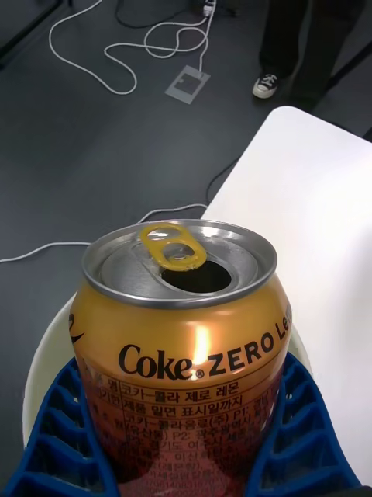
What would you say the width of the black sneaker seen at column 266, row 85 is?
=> 10.8 cm
